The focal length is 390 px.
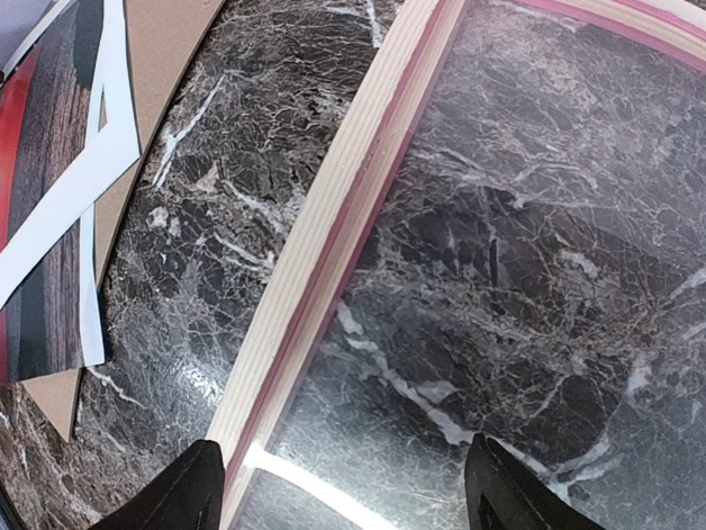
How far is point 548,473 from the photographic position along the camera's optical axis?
111mm

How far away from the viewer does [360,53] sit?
15.7 centimetres

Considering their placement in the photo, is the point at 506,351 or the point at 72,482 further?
the point at 72,482

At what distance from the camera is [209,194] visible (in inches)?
6.70

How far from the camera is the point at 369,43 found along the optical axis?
0.156 metres

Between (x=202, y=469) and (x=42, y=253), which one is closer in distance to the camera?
(x=202, y=469)

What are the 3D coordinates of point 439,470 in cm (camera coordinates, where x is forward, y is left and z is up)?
(12.3, -3.1, -7.4)

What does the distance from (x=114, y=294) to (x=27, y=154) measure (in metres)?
0.207

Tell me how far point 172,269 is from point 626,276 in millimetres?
193

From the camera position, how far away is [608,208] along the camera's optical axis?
11.7 centimetres

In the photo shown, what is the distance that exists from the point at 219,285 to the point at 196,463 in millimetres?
95

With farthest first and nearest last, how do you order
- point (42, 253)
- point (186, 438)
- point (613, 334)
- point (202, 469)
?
point (42, 253) → point (186, 438) → point (613, 334) → point (202, 469)

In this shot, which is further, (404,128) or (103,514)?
(103,514)

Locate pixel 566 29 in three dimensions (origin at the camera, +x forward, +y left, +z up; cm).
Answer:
(12.9, -9.4, 10.2)

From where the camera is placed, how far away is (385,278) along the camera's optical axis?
140mm

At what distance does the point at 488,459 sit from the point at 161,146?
0.207 m

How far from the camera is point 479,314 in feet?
0.419

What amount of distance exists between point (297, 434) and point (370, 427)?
30 millimetres

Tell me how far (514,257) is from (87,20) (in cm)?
41.3

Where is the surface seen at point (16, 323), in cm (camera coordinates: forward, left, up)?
(21.9, 26.4, -4.6)

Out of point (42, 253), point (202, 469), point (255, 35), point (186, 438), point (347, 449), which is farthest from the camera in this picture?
point (42, 253)

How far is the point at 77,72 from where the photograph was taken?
0.785ft

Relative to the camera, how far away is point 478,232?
0.132 meters
